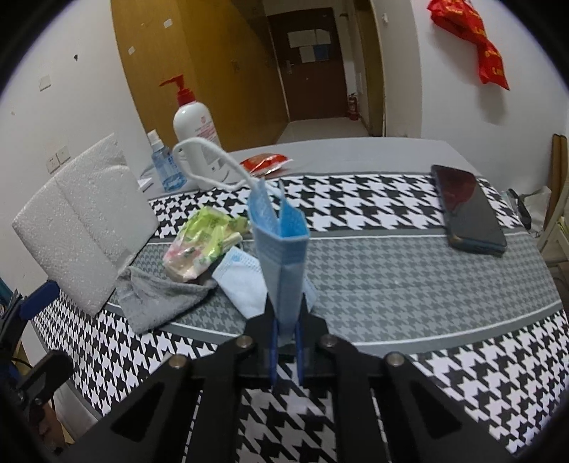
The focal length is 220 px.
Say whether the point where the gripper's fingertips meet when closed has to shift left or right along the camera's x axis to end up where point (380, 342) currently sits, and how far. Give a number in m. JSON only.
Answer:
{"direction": "right", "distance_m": 0.065}

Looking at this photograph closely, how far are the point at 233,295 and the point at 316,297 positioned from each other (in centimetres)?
6.2

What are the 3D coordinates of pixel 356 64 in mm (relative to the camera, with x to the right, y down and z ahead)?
(1031, -2573, 2240)

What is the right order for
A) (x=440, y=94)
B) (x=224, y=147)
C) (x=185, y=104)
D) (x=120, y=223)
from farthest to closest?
(x=224, y=147)
(x=440, y=94)
(x=185, y=104)
(x=120, y=223)

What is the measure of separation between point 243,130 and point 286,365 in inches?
75.96

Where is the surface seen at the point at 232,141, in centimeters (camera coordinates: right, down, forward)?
(-40.8, -77.9, 152.1)

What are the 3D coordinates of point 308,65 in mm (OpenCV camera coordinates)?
(383, -2825, 2629)

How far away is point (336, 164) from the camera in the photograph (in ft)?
1.04

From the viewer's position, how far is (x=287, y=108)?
10.656ft

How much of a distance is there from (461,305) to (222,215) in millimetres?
224

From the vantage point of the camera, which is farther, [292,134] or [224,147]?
[292,134]

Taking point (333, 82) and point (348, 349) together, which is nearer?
point (348, 349)

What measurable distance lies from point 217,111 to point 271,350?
1606 millimetres

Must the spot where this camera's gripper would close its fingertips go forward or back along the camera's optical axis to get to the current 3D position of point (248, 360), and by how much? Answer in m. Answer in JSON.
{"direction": "back", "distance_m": 0.057}

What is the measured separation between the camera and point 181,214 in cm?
30.3

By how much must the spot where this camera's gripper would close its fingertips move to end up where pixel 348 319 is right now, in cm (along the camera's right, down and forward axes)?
(4.5, 2.0, 1.8)

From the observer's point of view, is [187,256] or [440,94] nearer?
[187,256]

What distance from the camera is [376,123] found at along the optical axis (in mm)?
2218

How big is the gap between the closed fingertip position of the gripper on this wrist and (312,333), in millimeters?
44

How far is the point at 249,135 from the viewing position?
1.83 m

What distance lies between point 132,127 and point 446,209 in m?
1.79

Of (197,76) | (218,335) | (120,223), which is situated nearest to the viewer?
(218,335)

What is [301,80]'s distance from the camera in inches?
111.92

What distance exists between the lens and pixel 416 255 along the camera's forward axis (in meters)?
0.17

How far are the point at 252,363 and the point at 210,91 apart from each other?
1.60 meters

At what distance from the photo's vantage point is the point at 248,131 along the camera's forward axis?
180.0cm

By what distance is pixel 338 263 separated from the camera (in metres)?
0.19
